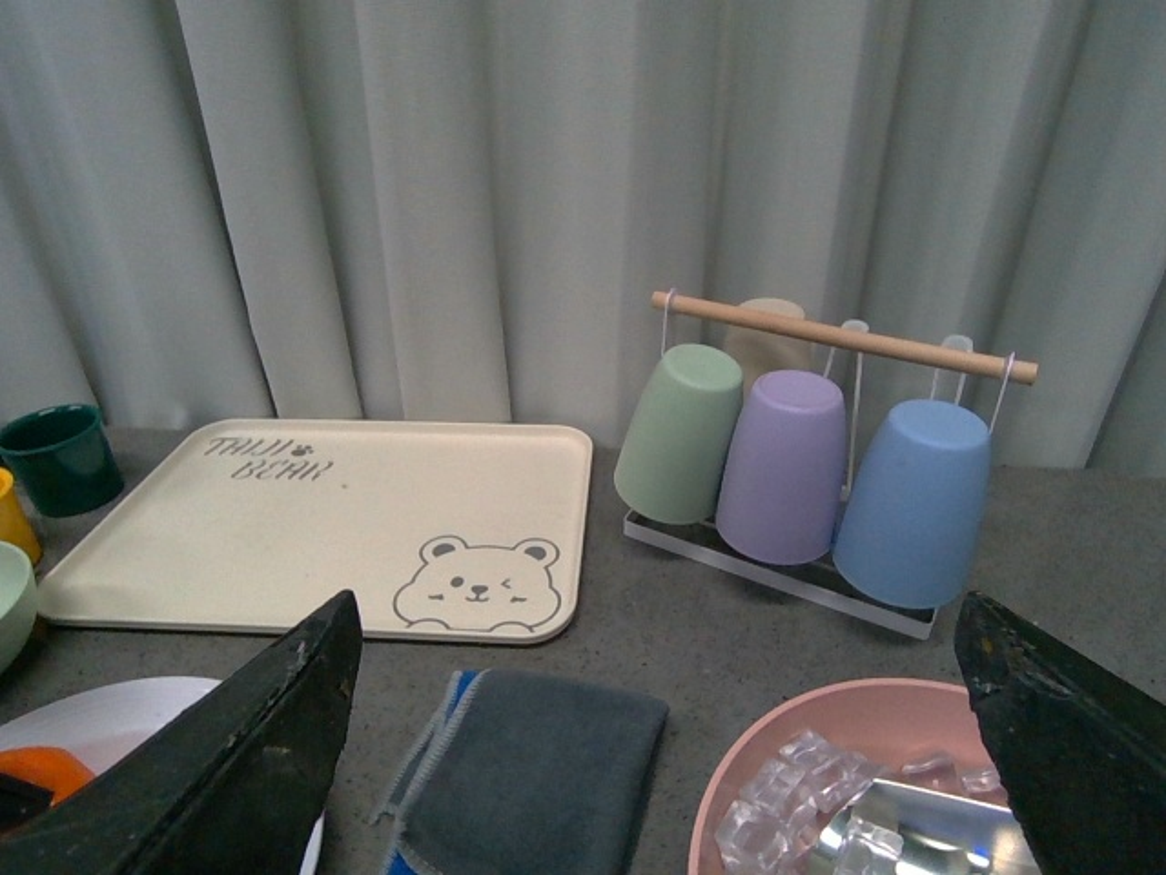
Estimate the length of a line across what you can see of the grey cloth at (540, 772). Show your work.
Physical size ≈ 13.4 cm
Endpoints: (401, 772), (649, 772)
Size in the image = 649 - 401 = 248 px
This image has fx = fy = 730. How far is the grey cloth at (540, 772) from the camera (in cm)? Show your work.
Depth = focal length · physical size / size in the image = 730 · 13.4 / 248 = 39.4 cm
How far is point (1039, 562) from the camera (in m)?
0.553
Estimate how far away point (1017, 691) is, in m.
0.087
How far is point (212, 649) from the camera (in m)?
0.484
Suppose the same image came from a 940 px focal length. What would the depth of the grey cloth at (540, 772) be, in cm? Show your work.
Depth = focal length · physical size / size in the image = 940 · 13.4 / 248 = 50.8 cm
